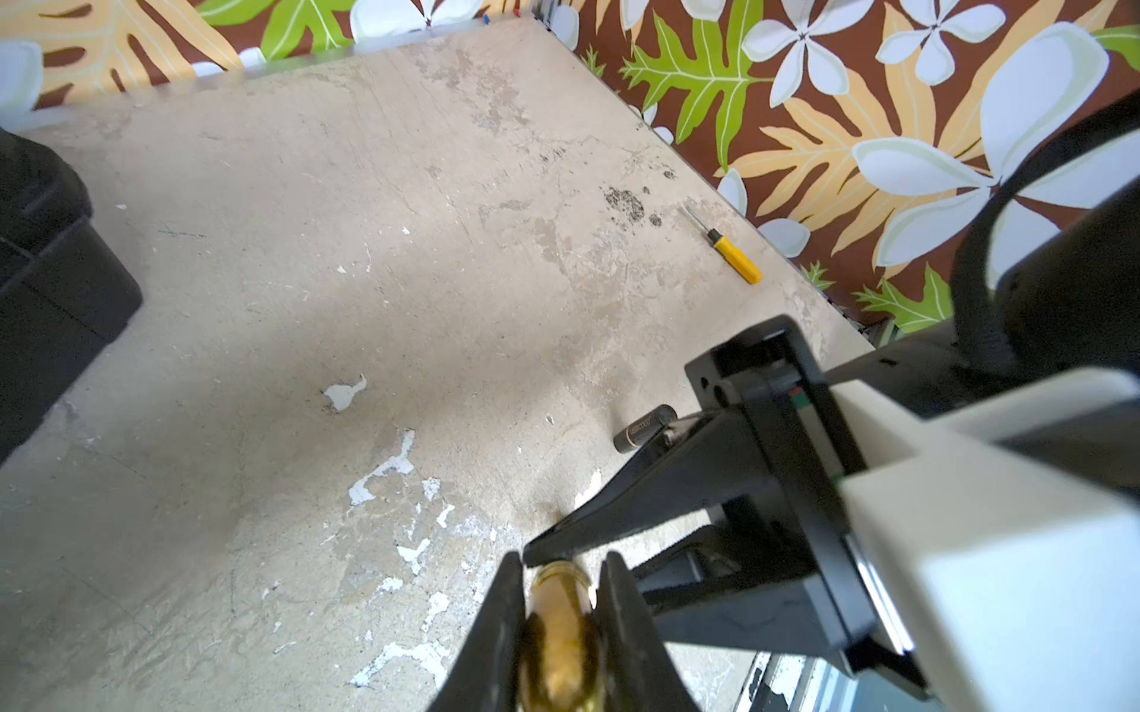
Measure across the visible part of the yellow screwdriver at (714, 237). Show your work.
Actual size ≈ 14.0 cm
Edge pixels: (683, 206), (759, 281)
Apparent size = √((759 - 683)² + (281 - 206)²) = 107 px
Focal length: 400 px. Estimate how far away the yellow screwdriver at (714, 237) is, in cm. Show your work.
Depth = focal length × actual size / apparent size = 400 × 14.0 / 107 = 52.3 cm
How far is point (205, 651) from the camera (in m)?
0.235
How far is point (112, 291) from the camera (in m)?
0.265
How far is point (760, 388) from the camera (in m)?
0.117
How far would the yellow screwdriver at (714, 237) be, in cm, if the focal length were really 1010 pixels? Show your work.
Depth = focal length × actual size / apparent size = 1010 × 14.0 / 107 = 132.1 cm
